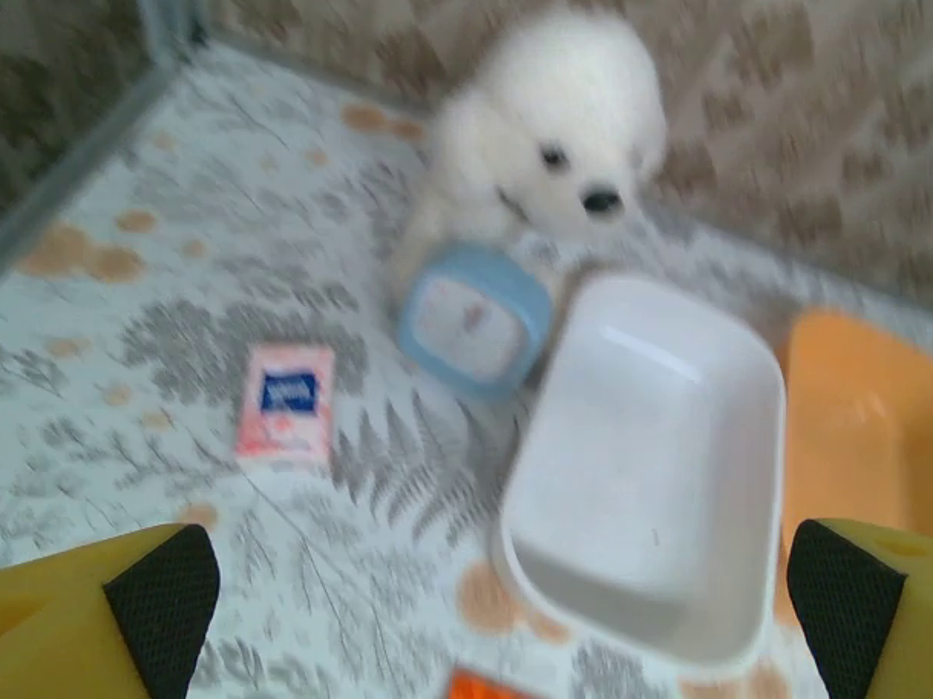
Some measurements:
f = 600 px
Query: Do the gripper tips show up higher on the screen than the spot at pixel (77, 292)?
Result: No.
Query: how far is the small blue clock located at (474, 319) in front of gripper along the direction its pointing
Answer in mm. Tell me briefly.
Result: 275 millimetres along the approach axis.
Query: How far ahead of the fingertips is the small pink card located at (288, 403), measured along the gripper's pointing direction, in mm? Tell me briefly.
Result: Roughly 230 millimetres ahead of the tips.
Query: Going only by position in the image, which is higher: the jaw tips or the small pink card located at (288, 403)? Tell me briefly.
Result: In the image, the small pink card located at (288, 403) appears higher than the jaw tips.
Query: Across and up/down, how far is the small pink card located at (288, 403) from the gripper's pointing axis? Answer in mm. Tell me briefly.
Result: Move 123 millimetres left and 121 millimetres down.
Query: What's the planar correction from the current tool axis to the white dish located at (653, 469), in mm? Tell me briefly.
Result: Move the gripper 113 millimetres right and 202 millimetres down.
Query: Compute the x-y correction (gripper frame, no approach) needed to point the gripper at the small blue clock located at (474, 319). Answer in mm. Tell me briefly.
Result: Move the gripper 14 millimetres left and 87 millimetres down.
